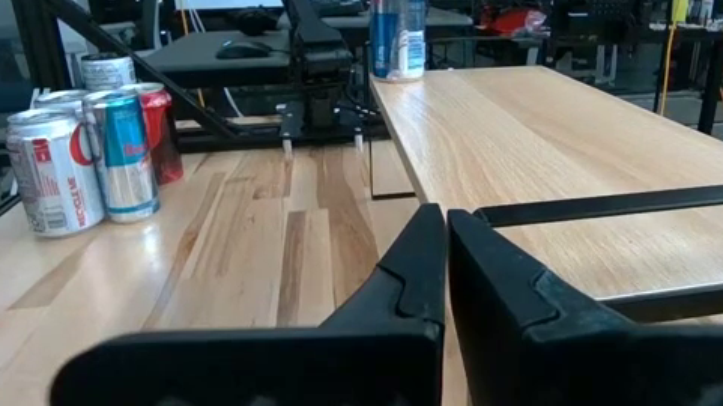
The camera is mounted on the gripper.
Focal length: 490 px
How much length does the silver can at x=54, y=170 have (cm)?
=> roughly 12.4 cm
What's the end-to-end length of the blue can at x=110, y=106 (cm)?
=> roughly 14.0 cm
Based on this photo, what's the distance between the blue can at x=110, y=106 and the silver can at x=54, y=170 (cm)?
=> roughly 7.9 cm
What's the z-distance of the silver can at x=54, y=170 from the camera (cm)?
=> roughly 46.3 cm
